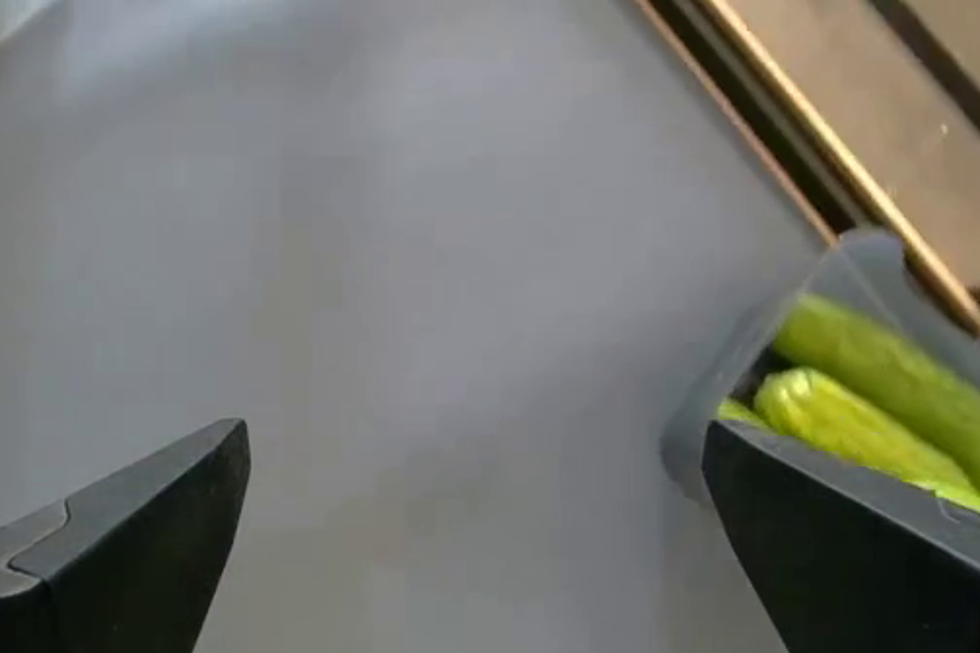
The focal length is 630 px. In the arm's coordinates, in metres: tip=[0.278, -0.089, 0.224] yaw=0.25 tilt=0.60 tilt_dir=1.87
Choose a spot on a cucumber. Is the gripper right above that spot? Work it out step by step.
Cucumber: pixel (835, 341)
Spot straight below the gripper: (469, 491)
Gap right in the picture: about 0.173 m
Gap up in the picture: about 0.068 m
Picture right, in the arm's axes = (cos(yaw), sin(yaw)) = (cos(0.25), sin(0.25)) = (0.969, 0.247)
Picture up, in the arm's axes = (-sin(yaw), cos(yaw)) = (-0.247, 0.969)
Move = gap right * picture right + gap up * picture up = 0.173 * (0.969, 0.247) + 0.068 * (-0.247, 0.969) = (0.151, 0.109) m
New position = tip + move = (0.278, -0.089) + (0.151, 0.109) = (0.429, 0.020) m
Length of the move = sqrt(0.151^2 + 0.109^2) = 0.186 m
Lined up (within 0.02 m)? 0.186 >= 0.02, so no
